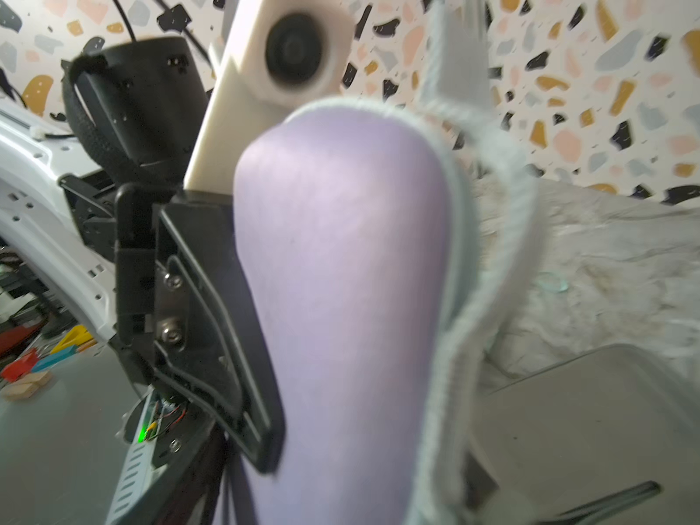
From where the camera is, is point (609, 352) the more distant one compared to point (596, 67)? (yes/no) No.
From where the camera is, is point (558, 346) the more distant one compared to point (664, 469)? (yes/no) Yes.
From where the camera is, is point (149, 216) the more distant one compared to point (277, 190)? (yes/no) Yes.
